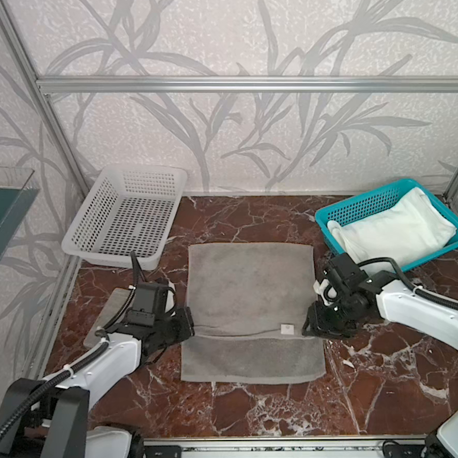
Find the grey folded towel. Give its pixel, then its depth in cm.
(247, 301), 98.5 cm
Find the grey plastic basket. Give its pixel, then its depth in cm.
(130, 211), 120.4 cm
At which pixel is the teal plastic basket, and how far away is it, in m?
(369, 202), 1.129 m
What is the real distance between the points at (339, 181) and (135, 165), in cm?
66.1
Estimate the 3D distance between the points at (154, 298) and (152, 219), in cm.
49.8
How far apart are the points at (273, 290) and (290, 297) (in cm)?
4.8
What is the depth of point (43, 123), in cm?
103.5
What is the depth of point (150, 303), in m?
0.719
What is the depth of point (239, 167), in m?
1.212
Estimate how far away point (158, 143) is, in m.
1.141
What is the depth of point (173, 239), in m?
1.141
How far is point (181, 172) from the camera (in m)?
1.180
